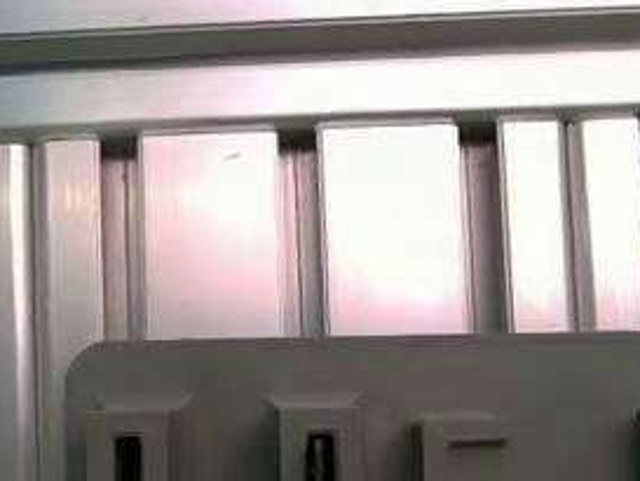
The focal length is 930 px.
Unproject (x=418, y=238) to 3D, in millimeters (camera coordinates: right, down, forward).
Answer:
(21, 0, 204)

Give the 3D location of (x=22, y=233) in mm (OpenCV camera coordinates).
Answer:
(-64, -2, 195)

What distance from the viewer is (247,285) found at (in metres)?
0.198

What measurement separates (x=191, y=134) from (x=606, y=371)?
0.100 metres

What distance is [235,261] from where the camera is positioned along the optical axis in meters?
0.198

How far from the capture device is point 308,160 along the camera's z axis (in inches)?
8.13

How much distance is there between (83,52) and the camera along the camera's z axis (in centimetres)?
20.2

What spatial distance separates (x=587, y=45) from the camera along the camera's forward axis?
214 mm

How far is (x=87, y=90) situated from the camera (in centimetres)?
20.1

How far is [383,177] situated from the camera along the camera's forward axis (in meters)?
0.205

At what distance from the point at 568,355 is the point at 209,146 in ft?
0.285

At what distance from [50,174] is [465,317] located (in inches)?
3.69

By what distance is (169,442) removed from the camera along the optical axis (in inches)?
6.73

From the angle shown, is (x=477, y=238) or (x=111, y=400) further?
(x=477, y=238)

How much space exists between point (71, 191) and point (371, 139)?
0.214 ft

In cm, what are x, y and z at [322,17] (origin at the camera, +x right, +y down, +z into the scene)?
(0.0, -4.7, 20.6)

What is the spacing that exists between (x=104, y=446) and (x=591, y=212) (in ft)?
0.378

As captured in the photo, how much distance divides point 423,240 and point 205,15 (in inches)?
2.64

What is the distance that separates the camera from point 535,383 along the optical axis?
195mm
